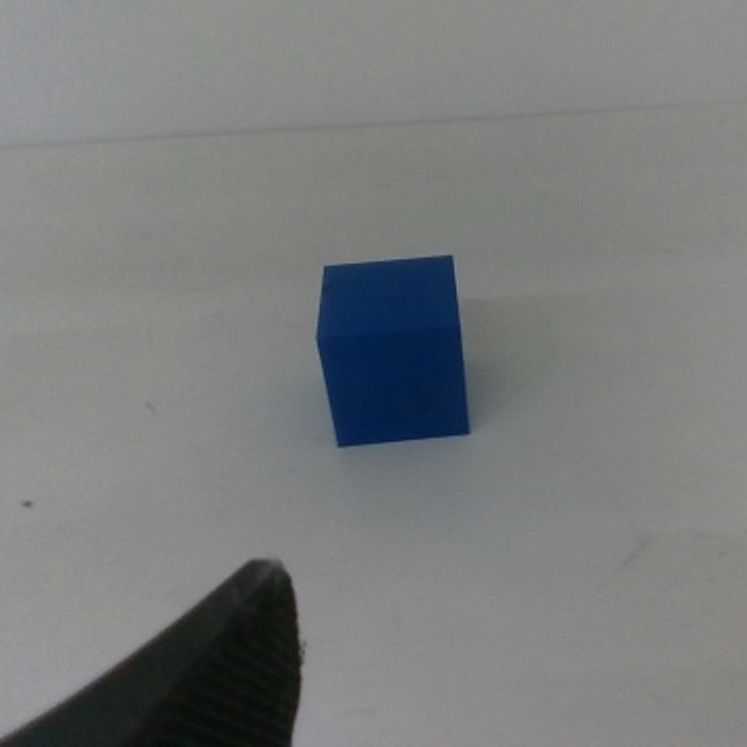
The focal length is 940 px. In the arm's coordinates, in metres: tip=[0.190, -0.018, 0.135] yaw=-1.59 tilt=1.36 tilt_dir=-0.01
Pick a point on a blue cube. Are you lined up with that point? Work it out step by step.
Blue cube: pixel (386, 330)
Spot straight below the gripper: below the picture
Error right in the picture ≈ -0.051 m
Error up in the picture ≈ 0.200 m
Picture right, in the arm's axes = (cos(yaw), sin(yaw)) = (cos(-1.59), sin(-1.59)) = (-0.019, -1.000)
Picture up, in the arm's axes = (-sin(yaw), cos(yaw)) = (1.000, -0.019)
Move = error right × picture right + error up × picture up = -0.051 × (-0.019, -1.000) + 0.200 × (1.000, -0.019) = (0.201, 0.047) m
Goal = tip + move = (0.190, -0.018) + (0.201, 0.047) = (0.391, 0.029) m
Length of the move = √(0.201² + 0.047²) = 0.206 m
Lined up (within 0.02 m)? 0.206 ≥ 0.02, so no
